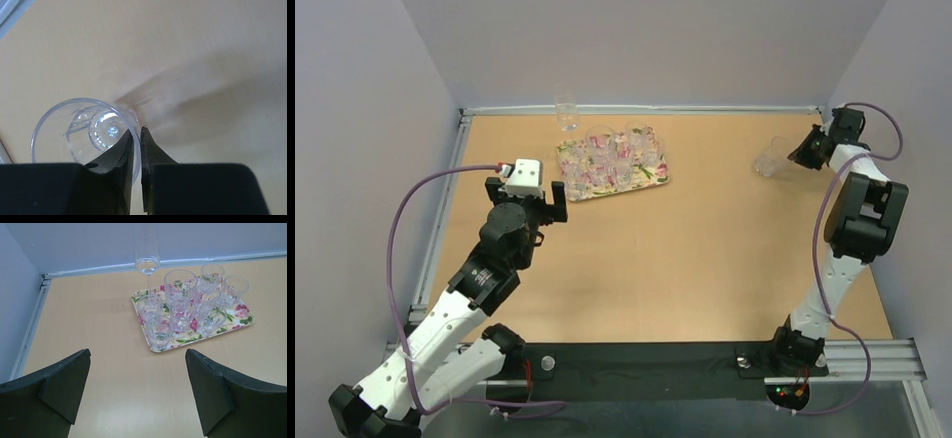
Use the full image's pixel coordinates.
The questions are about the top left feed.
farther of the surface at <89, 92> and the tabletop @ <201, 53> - The surface at <89, 92>
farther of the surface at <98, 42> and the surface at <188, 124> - The surface at <98, 42>
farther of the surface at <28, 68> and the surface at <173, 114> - The surface at <28, 68>
